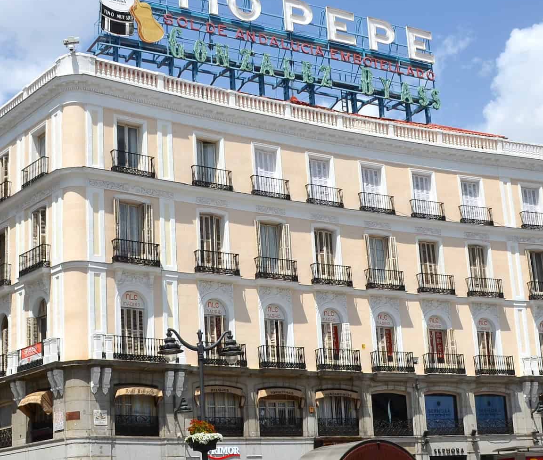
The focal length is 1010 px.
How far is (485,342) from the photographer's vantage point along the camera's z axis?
48.4 metres

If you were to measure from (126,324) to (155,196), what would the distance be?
5492 mm

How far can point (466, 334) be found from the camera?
4789 centimetres

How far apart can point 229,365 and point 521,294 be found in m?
17.1

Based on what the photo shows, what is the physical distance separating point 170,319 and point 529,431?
19.1 m

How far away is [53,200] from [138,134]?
4712 mm

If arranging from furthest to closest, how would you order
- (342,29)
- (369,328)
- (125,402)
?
(342,29)
(369,328)
(125,402)

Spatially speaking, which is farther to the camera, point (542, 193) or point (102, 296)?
point (542, 193)

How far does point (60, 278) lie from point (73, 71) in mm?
8377

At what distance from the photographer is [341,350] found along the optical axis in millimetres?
44242

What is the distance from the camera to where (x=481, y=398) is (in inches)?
1875

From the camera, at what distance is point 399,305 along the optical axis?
1836 inches

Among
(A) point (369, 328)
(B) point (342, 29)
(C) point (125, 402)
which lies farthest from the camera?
(B) point (342, 29)

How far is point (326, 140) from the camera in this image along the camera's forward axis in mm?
46756

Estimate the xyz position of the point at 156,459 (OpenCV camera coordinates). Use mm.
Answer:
(-4377, 8762, 38071)

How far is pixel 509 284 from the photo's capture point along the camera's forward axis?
1958 inches

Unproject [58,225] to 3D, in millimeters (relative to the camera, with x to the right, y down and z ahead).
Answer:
(-8275, -193, 38869)

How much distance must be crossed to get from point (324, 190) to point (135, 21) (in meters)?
11.7

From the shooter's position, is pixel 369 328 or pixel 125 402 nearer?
pixel 125 402

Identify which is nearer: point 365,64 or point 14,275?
point 14,275

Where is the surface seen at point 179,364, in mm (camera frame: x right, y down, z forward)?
(-3598, 5253, 39086)

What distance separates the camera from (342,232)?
45943mm

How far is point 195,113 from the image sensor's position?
43.1m
